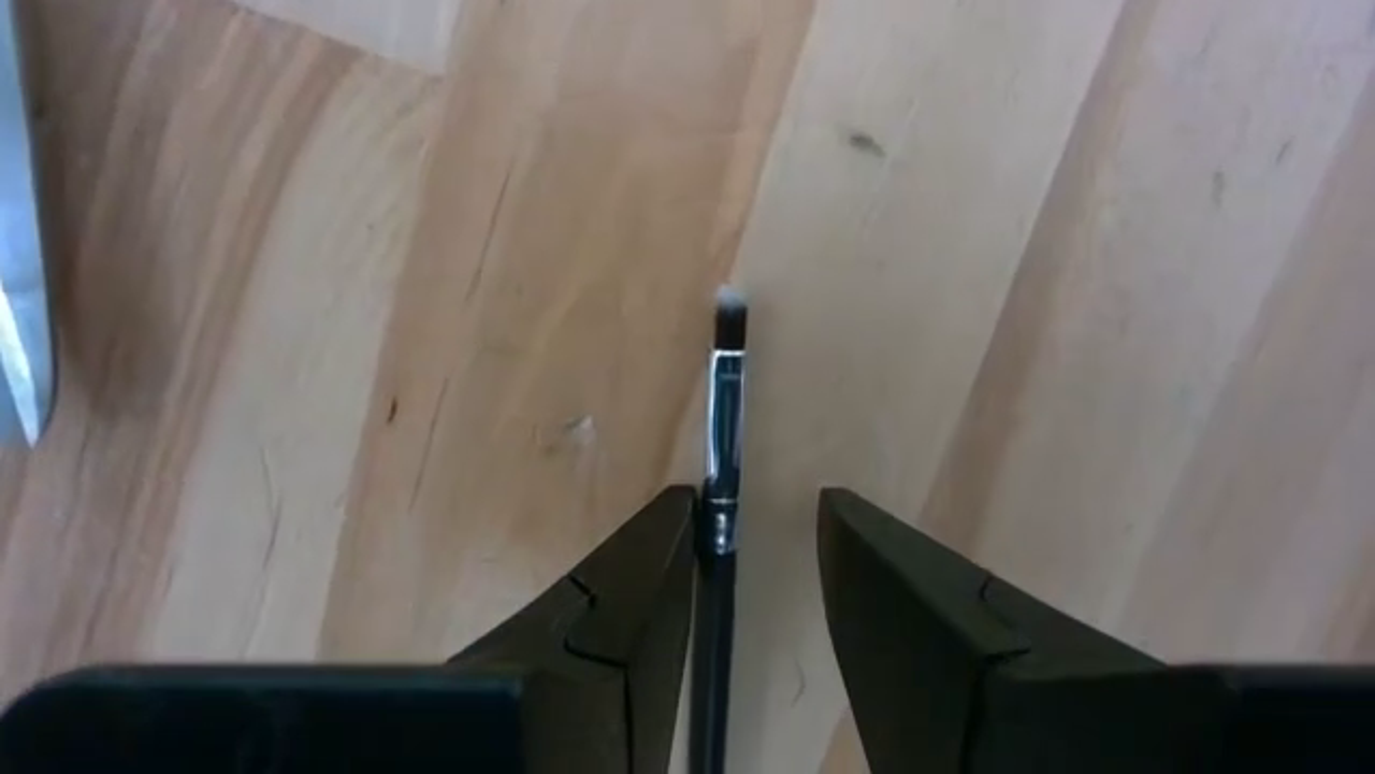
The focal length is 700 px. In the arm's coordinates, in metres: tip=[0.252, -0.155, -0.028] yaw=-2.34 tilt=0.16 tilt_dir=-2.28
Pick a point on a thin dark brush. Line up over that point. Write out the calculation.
Thin dark brush: pixel (722, 465)
Spot straight below the gripper: (757, 515)
Offset right in the image ≈ -0.008 m
Offset up in the image ≈ 0.014 m
Image right, in the arm's axes = (cos(yaw), sin(yaw)) = (cos(-2.34), sin(-2.34)) = (-0.696, -0.718)
Image up, in the arm's axes = (-sin(yaw), cos(yaw)) = (0.718, -0.696)
Move = offset right × image right + offset up × image up = -0.008 × (-0.696, -0.718) + 0.014 × (0.718, -0.696) = (0.016, -0.004) m
Goal = tip + move = (0.252, -0.155) + (0.016, -0.004) = (0.268, -0.159) m
Length of the move = √(0.016² + (-0.004)²) = 0.016 m
Already lined up (within 0.02 m)? 0.016 < 0.02, so yes
